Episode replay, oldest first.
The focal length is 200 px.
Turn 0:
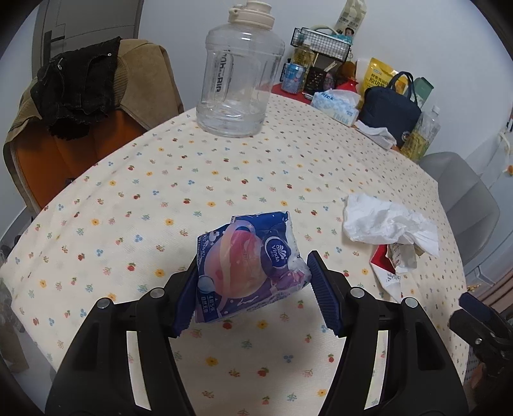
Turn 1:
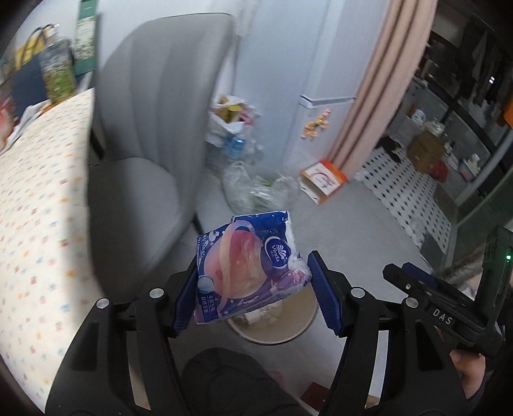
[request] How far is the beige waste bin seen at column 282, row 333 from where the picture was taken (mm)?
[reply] 429
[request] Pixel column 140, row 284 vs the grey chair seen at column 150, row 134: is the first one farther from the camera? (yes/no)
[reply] No
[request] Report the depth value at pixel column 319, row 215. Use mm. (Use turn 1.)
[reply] 1103
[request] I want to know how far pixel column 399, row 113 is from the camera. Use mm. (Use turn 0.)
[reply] 498
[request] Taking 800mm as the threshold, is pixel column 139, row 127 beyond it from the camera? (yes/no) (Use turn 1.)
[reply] No
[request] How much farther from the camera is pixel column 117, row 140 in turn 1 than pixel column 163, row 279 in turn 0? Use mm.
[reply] 382
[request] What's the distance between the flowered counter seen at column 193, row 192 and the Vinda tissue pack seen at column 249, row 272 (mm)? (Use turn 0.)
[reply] 132
